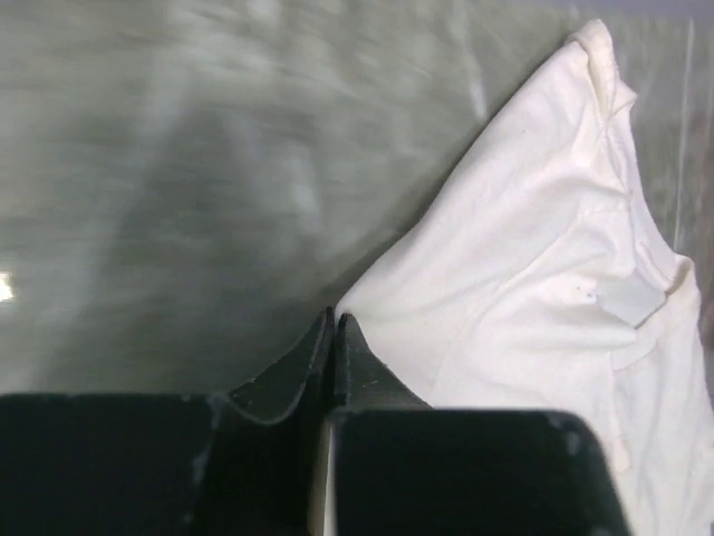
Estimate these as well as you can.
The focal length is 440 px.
- depth of the cream cloth located at (x=524, y=256): 20.0 cm.
- the spot at pixel (x=22, y=300) distance to camera: 11.4 cm.
- depth of the spot at pixel (x=301, y=299): 15.8 cm.
